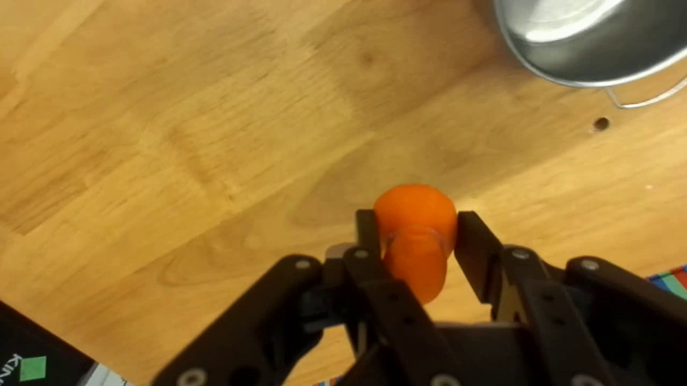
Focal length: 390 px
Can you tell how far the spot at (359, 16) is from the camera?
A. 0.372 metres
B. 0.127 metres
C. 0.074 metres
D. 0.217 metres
D. 0.217 metres
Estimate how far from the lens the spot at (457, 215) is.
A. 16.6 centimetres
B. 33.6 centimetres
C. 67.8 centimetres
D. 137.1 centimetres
A. 16.6 centimetres
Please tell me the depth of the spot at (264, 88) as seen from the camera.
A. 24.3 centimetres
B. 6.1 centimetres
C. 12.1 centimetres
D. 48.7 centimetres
A. 24.3 centimetres
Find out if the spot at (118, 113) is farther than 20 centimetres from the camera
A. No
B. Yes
B. Yes
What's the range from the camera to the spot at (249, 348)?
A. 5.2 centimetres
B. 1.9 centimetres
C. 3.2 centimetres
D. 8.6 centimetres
D. 8.6 centimetres
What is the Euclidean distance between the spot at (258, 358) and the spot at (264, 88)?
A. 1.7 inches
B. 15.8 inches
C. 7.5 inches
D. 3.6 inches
C. 7.5 inches
